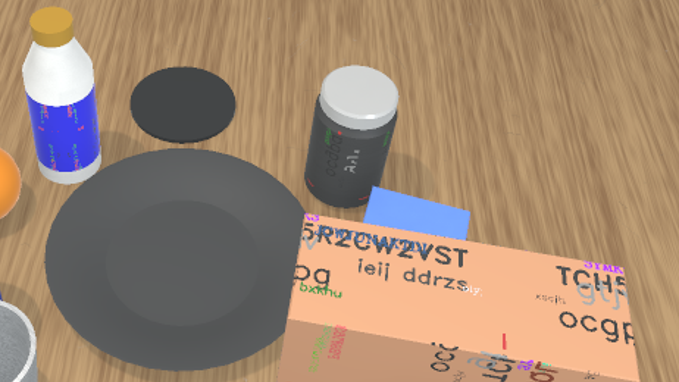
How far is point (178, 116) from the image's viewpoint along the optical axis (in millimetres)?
764

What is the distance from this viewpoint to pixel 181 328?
24.78 inches

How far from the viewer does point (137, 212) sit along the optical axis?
2.267 feet

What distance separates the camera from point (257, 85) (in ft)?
2.650

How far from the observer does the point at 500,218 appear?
744 millimetres

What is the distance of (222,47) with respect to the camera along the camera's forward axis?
0.835 meters

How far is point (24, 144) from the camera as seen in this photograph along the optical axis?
2.377 feet

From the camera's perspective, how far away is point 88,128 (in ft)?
2.208

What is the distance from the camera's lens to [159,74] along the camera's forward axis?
795mm
